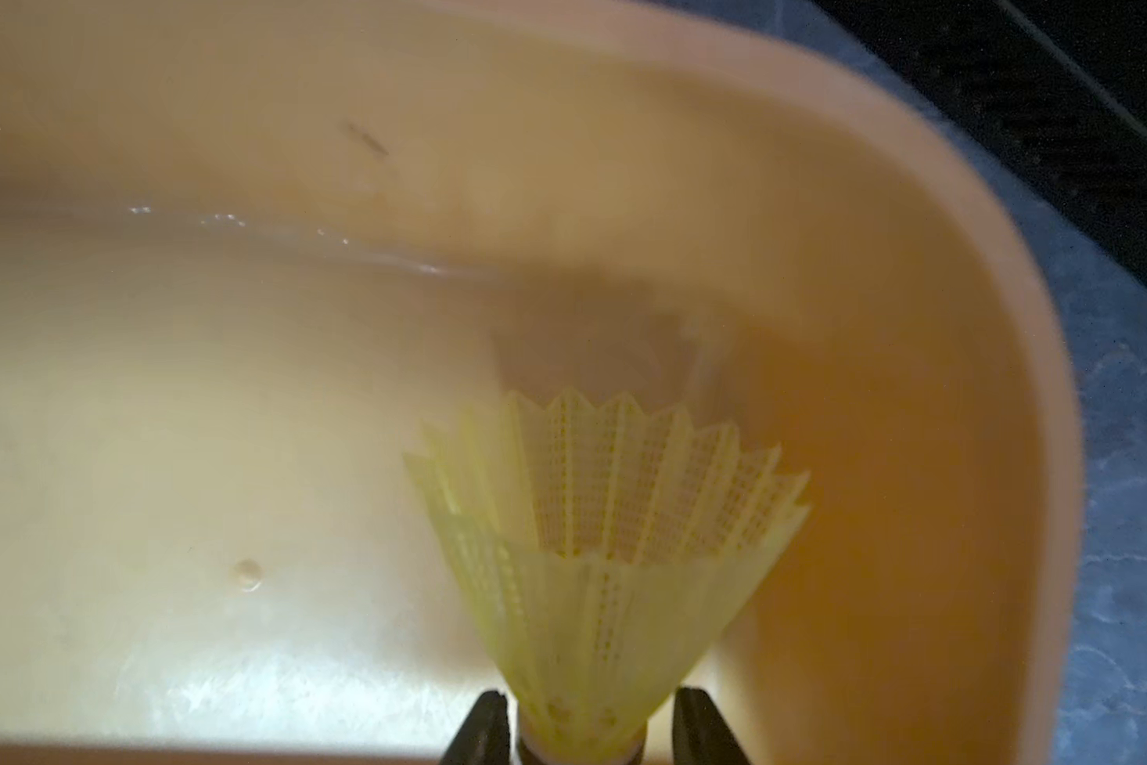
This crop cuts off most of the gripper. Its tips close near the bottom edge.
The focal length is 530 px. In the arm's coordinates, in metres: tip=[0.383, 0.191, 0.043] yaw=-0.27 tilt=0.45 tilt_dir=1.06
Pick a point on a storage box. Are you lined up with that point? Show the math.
Storage box: pixel (1027, 370)
Spot straight below the gripper: (591, 725)
Error right in the picture ≈ 0.047 m
Error up in the picture ≈ 0.058 m
Picture right, in the arm's axes = (cos(yaw), sin(yaw)) = (cos(-0.27), sin(-0.27)) = (0.964, -0.267)
Picture up, in the arm's axes = (-sin(yaw), cos(yaw)) = (0.267, 0.964)
Move = error right × picture right + error up × picture up = 0.047 × (0.964, -0.267) + 0.058 × (0.267, 0.964) = (0.061, 0.043) m
Target = tip + move = (0.383, 0.191) + (0.061, 0.043) = (0.444, 0.234) m
Length of the move = √(0.061² + 0.043²) = 0.075 m
Lined up (within 0.02 m)? 0.075 ≥ 0.02, so no
